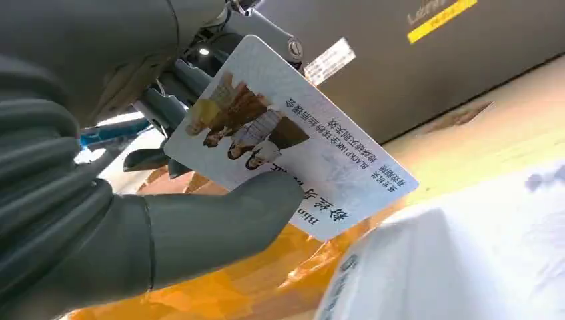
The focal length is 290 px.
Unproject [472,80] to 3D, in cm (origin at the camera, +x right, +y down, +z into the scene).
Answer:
(21.5, -9.5, 32.9)

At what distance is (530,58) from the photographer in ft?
1.011

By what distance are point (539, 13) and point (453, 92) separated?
10.2 centimetres

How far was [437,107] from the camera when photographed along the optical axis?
1.154 feet

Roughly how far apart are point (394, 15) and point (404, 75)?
2.71 inches

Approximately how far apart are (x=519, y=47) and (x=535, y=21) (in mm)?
25

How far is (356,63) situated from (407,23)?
0.067 meters

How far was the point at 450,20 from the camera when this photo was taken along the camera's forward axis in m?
0.302

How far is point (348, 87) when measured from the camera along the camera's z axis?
359mm

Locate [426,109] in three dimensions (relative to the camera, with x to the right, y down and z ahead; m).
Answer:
(0.174, -0.065, 0.355)

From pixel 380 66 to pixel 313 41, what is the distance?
0.085 meters

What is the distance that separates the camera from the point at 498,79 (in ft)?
1.062

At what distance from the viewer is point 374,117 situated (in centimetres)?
37.2

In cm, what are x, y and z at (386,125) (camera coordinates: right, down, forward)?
(13.0, -4.8, 37.4)

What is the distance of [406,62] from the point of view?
0.332 meters

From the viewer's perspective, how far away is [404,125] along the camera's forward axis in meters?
0.371

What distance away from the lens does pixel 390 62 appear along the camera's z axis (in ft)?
1.097

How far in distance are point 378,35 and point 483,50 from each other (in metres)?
0.115
